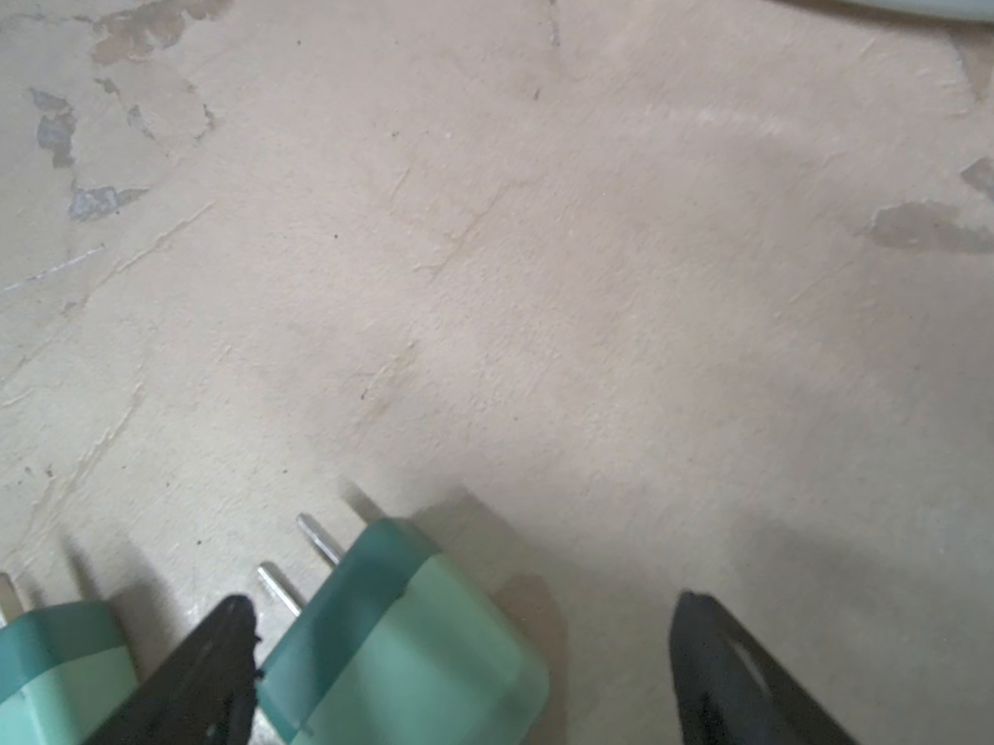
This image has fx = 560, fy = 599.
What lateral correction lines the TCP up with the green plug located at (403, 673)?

0.5 in left

